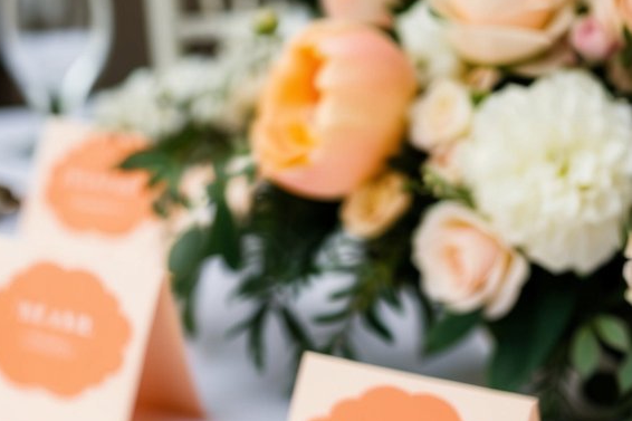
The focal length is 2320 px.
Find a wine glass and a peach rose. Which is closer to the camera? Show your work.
Wine glass: at (54, 17), depth ≈ 147.3 cm
Peach rose: at (332, 109), depth ≈ 104.7 cm
Depths: 104.7 < 147.3
Closer to the camera: peach rose
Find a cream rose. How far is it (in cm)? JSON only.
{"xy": [506, 0], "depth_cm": 103.7}
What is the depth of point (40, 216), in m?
1.354
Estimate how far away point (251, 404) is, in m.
1.163
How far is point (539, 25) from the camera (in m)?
1.047
